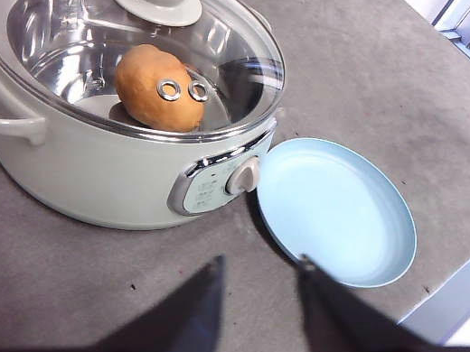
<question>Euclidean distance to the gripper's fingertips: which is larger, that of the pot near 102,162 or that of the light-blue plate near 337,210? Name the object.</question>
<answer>light-blue plate</answer>
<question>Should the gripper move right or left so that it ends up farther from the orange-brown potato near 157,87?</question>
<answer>right</answer>
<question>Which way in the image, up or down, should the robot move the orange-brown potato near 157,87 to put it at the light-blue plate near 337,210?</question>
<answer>down</answer>
